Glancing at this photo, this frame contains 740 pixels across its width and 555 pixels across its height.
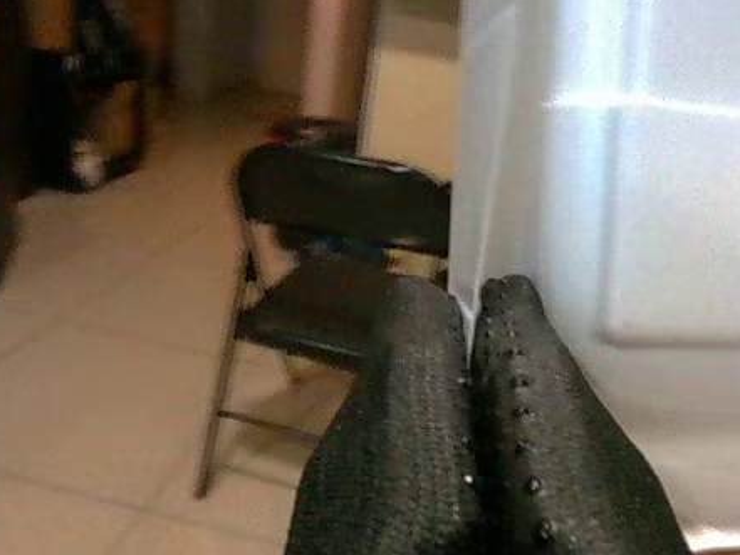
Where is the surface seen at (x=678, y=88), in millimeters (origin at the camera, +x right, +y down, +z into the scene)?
(45, -27, 94)

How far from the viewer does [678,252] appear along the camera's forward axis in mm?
94

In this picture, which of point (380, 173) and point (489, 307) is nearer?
point (489, 307)

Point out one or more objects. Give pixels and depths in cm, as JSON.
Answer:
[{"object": "white foam takeaway box", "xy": [727, 145], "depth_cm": 9.4}]

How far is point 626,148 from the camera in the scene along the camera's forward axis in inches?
3.67

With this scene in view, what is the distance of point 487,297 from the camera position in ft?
0.277

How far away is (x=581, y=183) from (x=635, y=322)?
21 millimetres

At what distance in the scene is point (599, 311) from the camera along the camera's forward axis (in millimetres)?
93

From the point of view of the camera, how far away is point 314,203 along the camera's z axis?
0.991 m

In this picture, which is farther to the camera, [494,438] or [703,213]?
[703,213]

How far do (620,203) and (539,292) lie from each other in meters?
0.017

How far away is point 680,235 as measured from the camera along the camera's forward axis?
0.308 feet

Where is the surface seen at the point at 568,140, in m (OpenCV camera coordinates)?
(0.028, -0.019, 0.092)

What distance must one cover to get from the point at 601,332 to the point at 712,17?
49 mm

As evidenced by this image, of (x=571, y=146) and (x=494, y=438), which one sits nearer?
(x=494, y=438)

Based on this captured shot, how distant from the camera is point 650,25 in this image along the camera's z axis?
0.093 m

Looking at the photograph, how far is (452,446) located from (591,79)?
5.9cm

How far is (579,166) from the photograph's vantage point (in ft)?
0.303
